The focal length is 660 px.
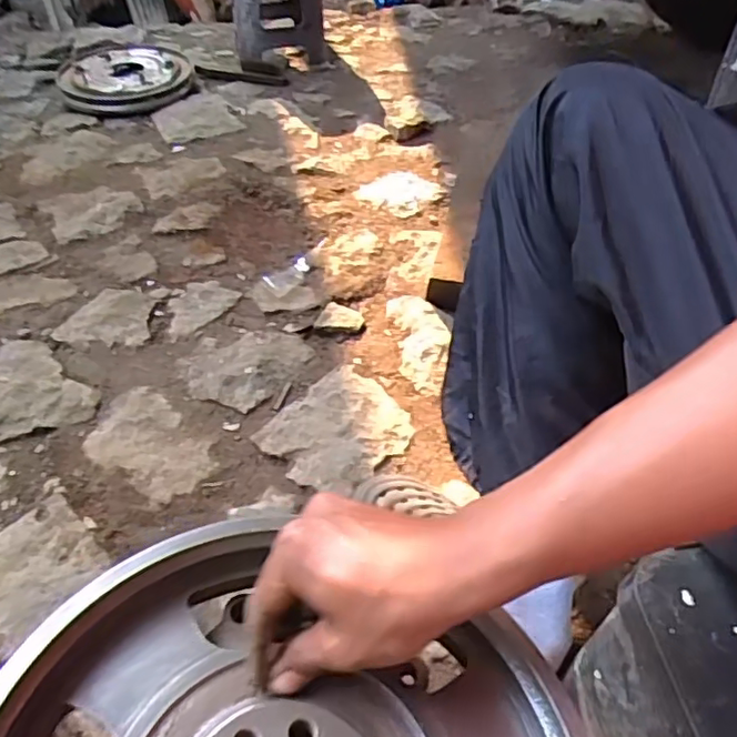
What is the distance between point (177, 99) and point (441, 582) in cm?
142.3

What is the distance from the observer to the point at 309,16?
155.9 centimetres

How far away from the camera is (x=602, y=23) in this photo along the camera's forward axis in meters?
1.880

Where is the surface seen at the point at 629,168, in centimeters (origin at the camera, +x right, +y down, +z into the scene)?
(17.0, -13.0, 42.6)

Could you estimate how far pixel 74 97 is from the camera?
140.3cm

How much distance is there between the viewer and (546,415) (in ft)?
1.715

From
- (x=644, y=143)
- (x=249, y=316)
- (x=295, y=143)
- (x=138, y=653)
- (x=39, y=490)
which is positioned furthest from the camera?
(x=295, y=143)

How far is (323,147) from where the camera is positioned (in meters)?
1.367

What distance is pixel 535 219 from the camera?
488 mm

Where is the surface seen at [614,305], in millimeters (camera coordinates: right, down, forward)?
(162, -41, 433)

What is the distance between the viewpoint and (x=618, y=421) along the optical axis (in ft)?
1.018

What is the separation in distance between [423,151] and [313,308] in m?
0.538

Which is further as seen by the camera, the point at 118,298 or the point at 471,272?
the point at 118,298

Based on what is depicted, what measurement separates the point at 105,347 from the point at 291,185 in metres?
0.512

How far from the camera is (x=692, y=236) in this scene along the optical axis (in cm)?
41.6

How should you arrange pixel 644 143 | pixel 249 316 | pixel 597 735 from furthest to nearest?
1. pixel 249 316
2. pixel 597 735
3. pixel 644 143

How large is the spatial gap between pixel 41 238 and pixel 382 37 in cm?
117.0

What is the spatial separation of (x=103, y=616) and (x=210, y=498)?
0.412 m

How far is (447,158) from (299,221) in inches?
14.96

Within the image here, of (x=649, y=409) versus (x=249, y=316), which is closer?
(x=649, y=409)

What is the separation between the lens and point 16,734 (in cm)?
32.5

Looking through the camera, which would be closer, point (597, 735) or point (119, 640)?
point (119, 640)

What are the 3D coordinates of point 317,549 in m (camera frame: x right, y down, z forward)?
(-0.025, 0.090, 0.325)
